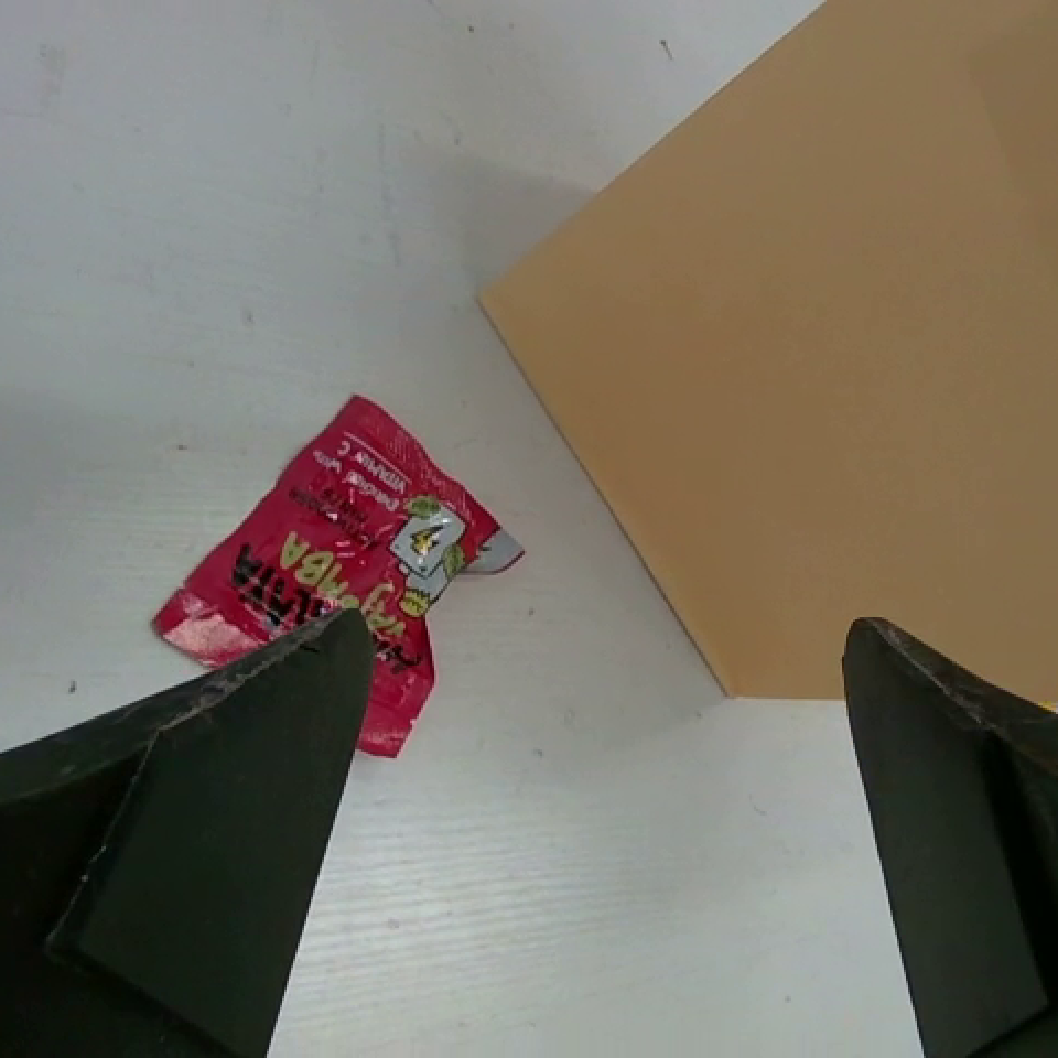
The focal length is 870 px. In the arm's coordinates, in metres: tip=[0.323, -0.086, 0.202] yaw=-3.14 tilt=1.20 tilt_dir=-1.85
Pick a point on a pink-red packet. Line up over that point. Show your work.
Pink-red packet: pixel (364, 527)
Going straight down, the gripper lands at: (308, 684)
Gap right in the image ~ 0.012 m
Gap up in the image ~ 0.054 m
Image right, in the arm's axes = (cos(yaw), sin(yaw)) = (cos(-3.14), sin(-3.14)) = (-1.000, -0.002)
Image up, in the arm's axes = (-sin(yaw), cos(yaw)) = (0.002, -1.000)
Move = gap right * image right + gap up * image up = 0.012 * (-1.000, -0.002) + 0.054 * (0.002, -1.000) = (-0.012, -0.054) m
Goal = tip + move = (0.323, -0.086) + (-0.012, -0.054) = (0.311, -0.140) m
Length of the move = sqrt((-0.012)**2 + (-0.054)**2) = 0.055 m
Already lined up (within 0.02 m)? 0.055 >= 0.02, so no
